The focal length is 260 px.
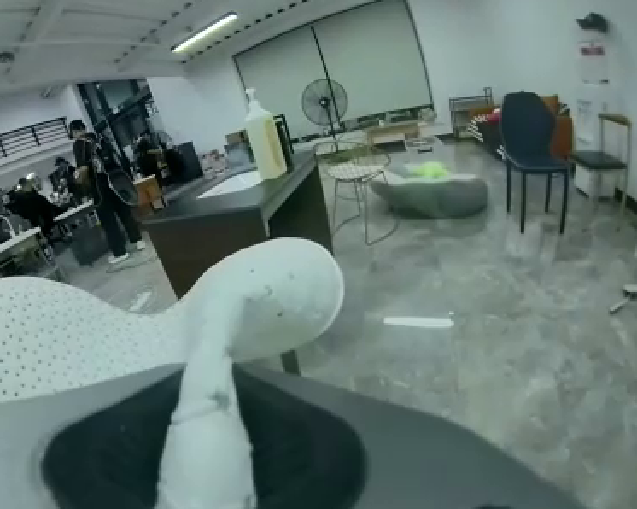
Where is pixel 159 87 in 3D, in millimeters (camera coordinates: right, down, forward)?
(-3383, -3983, 4511)

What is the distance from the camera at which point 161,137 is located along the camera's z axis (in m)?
5.110

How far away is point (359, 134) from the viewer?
15.489 ft

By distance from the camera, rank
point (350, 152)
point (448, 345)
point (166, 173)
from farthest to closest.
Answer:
point (166, 173) → point (350, 152) → point (448, 345)

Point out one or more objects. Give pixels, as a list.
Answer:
- mat [23,327]

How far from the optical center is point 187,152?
16.052 feet

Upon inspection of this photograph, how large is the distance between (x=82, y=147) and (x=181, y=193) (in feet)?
8.353

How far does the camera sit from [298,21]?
3807 millimetres

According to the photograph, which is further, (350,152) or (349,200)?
(350,152)

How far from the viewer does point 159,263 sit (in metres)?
2.189

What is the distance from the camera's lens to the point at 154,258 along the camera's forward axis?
2.298 meters

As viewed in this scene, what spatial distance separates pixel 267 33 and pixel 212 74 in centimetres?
141.9

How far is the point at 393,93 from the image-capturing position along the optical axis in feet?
14.799

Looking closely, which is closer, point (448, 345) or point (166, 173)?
point (448, 345)

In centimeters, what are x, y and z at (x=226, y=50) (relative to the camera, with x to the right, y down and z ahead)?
(-151.3, -413.6, 411.0)

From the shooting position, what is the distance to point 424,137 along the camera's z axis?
3917mm

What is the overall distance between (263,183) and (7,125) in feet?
26.900

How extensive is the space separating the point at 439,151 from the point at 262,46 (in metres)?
3.830
